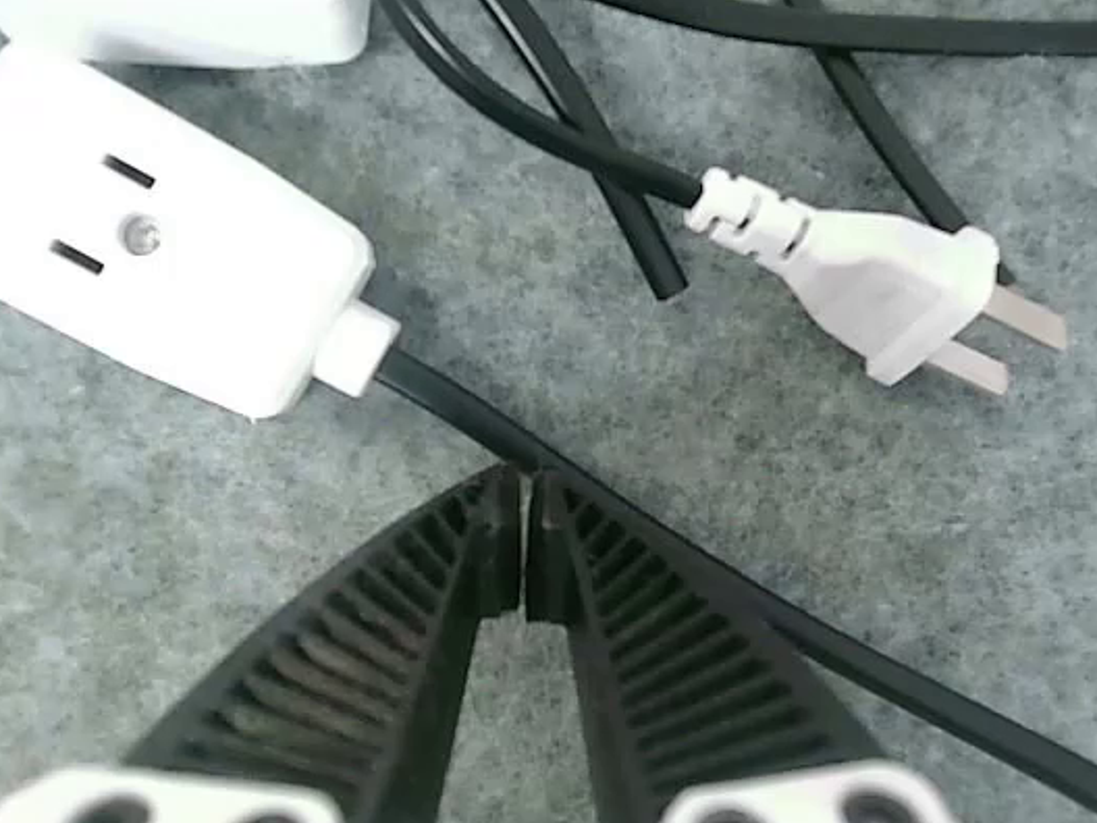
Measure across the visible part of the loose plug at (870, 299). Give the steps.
Actual size ≈ 2.0 cm
Edge pixels: (858, 353), (889, 215)
Size in the image = √((889 − 858)² + (353 − 215)²) = 141 px
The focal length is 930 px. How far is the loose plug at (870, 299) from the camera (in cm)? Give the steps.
Distance from the camera = focal length × actual size / size in the image = 930 × 2.0 / 141 = 13.2 cm
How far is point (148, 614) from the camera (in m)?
0.13
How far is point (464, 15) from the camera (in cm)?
14.1
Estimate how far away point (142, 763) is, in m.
0.08
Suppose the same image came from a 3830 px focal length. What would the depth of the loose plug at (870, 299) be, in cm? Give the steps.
Distance from the camera = focal length × actual size / size in the image = 3830 × 2.0 / 141 = 54.3 cm
